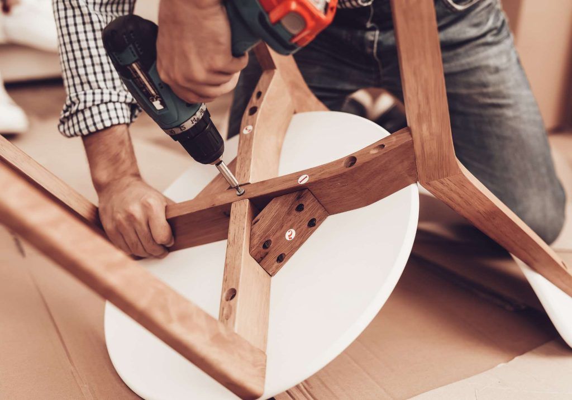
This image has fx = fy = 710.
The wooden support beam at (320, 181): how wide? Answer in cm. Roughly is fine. 6 centimeters
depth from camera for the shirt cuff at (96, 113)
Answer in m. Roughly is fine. 0.96 meters
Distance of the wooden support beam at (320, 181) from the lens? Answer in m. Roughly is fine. 0.81 meters
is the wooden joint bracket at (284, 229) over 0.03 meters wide Yep
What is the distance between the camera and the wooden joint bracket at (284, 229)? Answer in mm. 826 millimeters
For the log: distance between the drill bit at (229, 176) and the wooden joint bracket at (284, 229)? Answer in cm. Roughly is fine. 10 centimeters
